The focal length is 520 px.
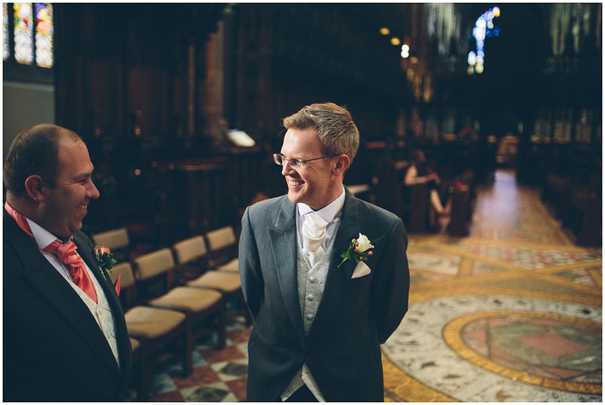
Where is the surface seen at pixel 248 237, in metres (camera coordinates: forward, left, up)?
(1.82, 0.19, -0.12)

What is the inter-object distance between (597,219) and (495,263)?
275 centimetres

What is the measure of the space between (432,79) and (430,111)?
1705 mm

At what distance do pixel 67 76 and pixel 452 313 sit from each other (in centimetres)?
672

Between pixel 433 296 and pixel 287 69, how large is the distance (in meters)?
8.54

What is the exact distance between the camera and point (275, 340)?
1715mm

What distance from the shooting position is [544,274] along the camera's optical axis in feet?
22.6

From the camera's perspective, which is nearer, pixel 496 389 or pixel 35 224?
pixel 35 224

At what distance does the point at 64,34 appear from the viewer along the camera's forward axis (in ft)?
26.2

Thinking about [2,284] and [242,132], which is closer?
[2,284]

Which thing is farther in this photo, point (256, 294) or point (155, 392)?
point (155, 392)

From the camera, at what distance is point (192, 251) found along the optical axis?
4707mm

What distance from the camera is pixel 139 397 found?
346 centimetres

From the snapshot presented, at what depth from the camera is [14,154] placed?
4.29ft

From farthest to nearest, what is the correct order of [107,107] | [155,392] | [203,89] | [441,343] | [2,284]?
[203,89], [107,107], [441,343], [155,392], [2,284]

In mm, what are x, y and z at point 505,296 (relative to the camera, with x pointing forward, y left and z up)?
(5898, -2295, -1062)

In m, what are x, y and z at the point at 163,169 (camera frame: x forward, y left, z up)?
(6.10, 1.63, 0.39)

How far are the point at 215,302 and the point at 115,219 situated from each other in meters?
2.05

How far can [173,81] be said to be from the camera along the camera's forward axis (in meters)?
9.66

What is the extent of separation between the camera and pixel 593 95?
16031 millimetres

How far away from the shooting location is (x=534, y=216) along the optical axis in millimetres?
11828

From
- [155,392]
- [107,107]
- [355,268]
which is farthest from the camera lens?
[107,107]

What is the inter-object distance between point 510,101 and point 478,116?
167 centimetres
